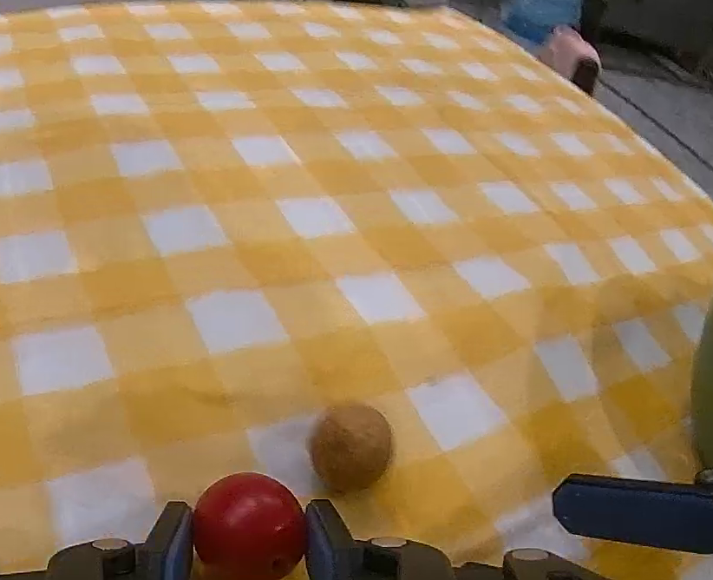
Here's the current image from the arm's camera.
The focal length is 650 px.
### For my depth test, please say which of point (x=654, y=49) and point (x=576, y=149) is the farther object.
Point (x=654, y=49).

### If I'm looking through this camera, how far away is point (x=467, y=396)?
9.5 inches.

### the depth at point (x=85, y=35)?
15.7 inches.

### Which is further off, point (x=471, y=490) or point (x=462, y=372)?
Point (x=462, y=372).

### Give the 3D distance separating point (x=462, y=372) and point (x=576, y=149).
11.2 inches.

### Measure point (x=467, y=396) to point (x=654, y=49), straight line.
138.7 inches.

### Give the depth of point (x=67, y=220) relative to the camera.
9.9 inches.

